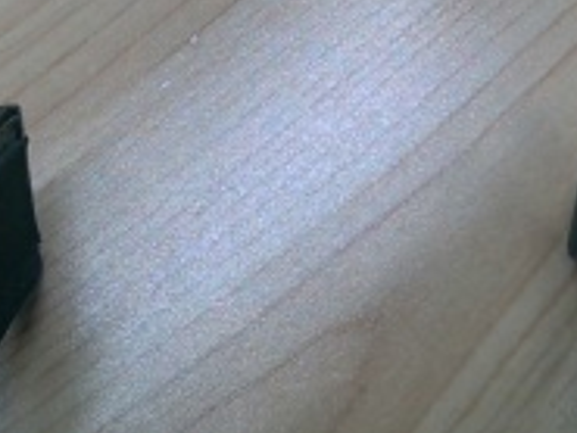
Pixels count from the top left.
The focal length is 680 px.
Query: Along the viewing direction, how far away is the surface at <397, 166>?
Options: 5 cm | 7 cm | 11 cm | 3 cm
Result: 11 cm
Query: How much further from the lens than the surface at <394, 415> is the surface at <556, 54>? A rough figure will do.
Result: 2 cm
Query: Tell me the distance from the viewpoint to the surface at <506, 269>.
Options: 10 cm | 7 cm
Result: 10 cm
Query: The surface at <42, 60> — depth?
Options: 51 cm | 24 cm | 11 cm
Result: 11 cm
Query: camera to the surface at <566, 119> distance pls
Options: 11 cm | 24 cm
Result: 11 cm
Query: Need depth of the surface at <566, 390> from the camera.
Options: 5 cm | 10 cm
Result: 10 cm
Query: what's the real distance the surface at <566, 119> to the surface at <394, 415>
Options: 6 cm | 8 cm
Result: 6 cm
